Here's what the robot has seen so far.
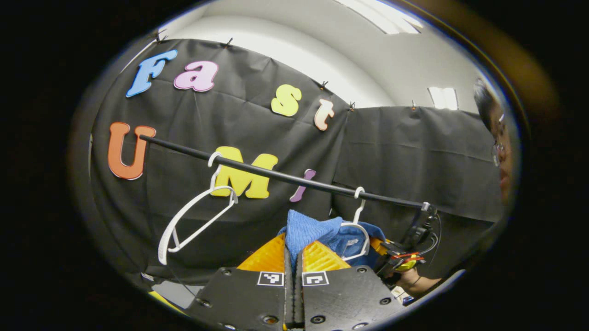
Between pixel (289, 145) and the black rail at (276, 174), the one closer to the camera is the black rail at (276, 174).
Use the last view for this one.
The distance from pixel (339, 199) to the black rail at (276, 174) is 80.6 cm.
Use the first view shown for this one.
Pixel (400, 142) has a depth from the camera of 72.0 cm.
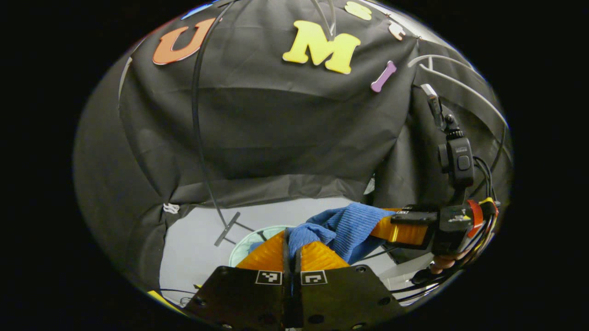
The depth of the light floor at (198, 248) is 61.3 cm.
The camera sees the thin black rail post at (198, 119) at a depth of 30.4 cm.
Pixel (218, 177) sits 70.3 cm from the camera.
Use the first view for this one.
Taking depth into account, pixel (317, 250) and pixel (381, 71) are 293.0 cm apart.
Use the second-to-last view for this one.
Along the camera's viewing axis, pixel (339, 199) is 94.1 cm out.
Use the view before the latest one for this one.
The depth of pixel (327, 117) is 90.5 cm.
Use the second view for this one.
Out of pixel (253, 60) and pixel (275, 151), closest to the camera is pixel (253, 60).
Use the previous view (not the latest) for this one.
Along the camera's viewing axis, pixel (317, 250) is 10.9 cm out.
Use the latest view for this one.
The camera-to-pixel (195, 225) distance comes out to 72.3 cm.
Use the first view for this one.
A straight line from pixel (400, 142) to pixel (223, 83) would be 103.0 cm long.
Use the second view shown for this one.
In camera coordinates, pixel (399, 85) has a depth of 55.7 cm.
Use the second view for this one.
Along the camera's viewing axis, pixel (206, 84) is 37.8 cm out.
